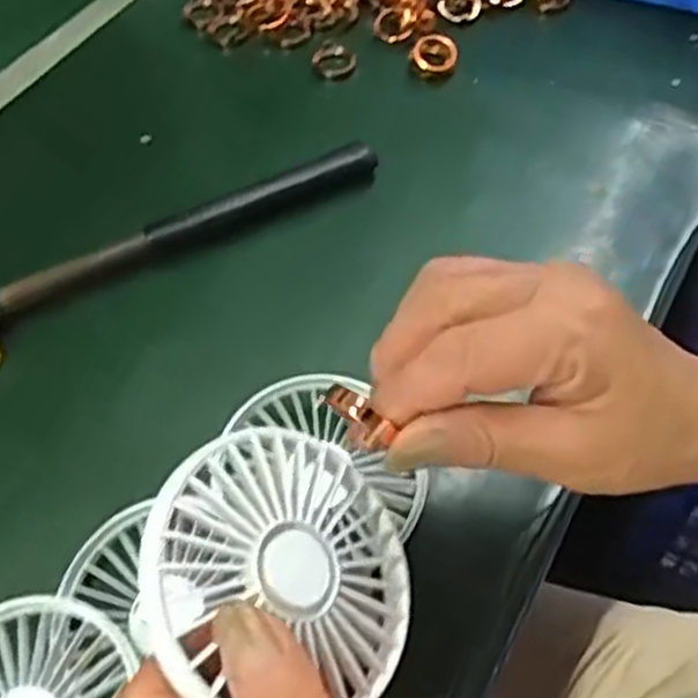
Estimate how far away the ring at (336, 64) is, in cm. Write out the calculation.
Edges: (311, 63), (356, 63)
Actual size ≈ 2.9 cm
Size in the image = 356 - 311 = 45 px
Focal length ≈ 850 px
Depth = focal length × actual size / size in the image = 850 × 2.9 / 45 = 54.8 cm
